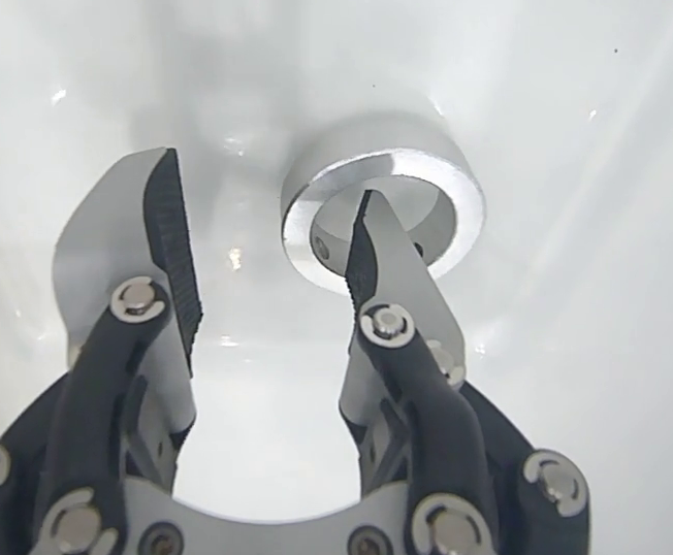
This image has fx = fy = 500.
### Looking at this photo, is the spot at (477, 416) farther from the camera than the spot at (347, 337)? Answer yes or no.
No.

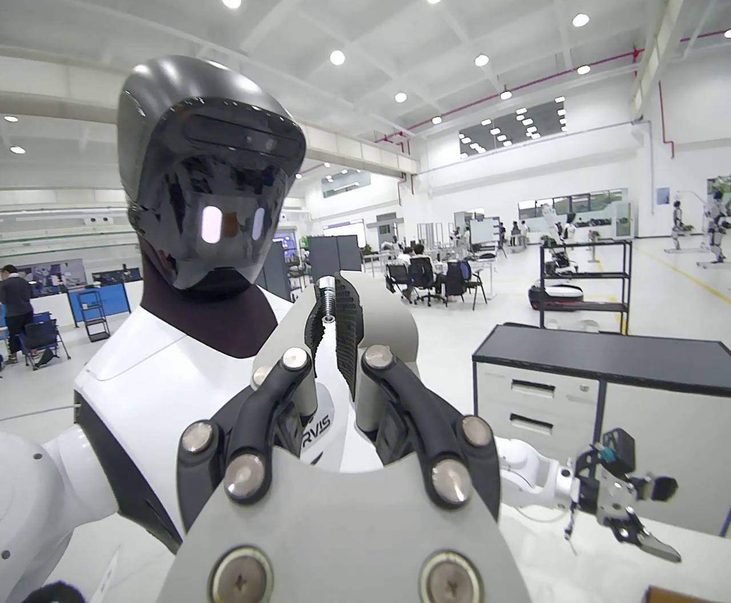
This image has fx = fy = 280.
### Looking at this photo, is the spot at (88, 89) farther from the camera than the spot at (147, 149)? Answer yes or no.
Yes.

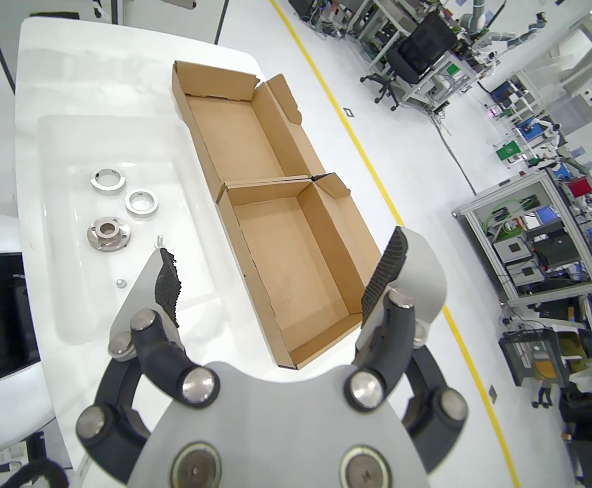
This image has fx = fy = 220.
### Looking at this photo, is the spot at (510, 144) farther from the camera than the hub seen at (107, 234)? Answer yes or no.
Yes.

